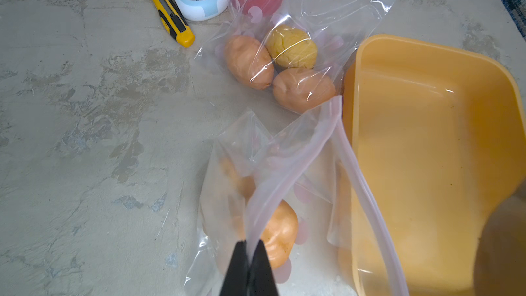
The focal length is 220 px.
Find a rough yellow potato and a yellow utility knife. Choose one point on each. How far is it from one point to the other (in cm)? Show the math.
Rough yellow potato: pixel (290, 46), depth ≈ 32.3 cm
Yellow utility knife: pixel (173, 21), depth ≈ 37.7 cm
Difference in the image plane ≈ 20.1 cm
Depth difference = 37.7 - 32.3 = 5.4 cm
Straight-line distance = √(difference in the image plane² + depth difference²) = √(20.1² + 5.4²) = 20.8 cm
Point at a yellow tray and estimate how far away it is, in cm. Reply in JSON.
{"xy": [434, 119], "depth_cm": 38.1}
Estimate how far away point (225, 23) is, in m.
0.403
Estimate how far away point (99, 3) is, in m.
0.398
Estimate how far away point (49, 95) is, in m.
0.340
